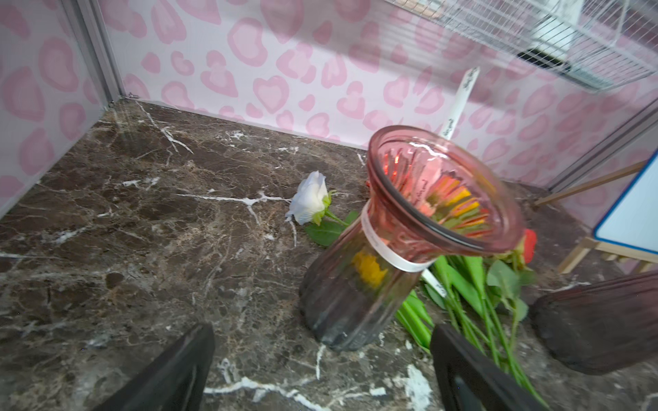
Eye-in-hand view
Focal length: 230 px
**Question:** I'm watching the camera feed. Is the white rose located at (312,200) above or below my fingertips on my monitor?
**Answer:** above

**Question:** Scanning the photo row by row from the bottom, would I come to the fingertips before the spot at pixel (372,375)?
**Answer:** nope

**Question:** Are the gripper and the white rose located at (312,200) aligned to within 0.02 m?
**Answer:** nope

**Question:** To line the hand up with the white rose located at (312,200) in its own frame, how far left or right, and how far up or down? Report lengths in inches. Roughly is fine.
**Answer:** left: 1 in; down: 2 in

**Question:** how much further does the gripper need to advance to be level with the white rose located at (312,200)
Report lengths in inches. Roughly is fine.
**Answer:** around 9 in

